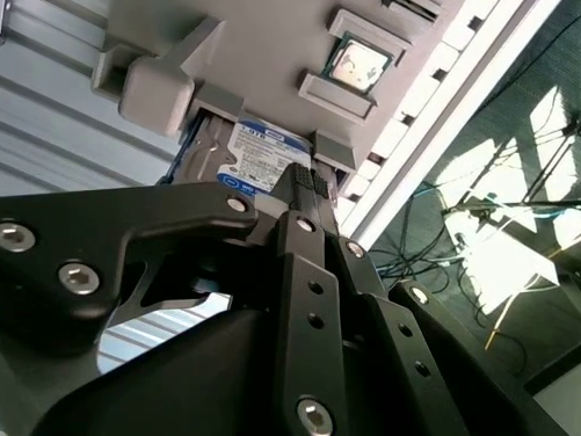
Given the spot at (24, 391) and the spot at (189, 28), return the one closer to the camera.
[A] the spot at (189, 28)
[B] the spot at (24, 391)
B
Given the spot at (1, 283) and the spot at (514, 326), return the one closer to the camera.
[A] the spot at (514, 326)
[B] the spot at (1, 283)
B
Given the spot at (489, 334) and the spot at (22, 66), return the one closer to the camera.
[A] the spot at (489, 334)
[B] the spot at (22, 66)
B
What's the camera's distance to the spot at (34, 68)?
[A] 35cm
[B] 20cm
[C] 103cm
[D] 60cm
A
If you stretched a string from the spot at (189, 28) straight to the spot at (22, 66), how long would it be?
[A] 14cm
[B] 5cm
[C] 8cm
A
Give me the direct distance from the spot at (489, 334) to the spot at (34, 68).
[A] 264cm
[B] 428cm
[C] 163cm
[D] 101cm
C
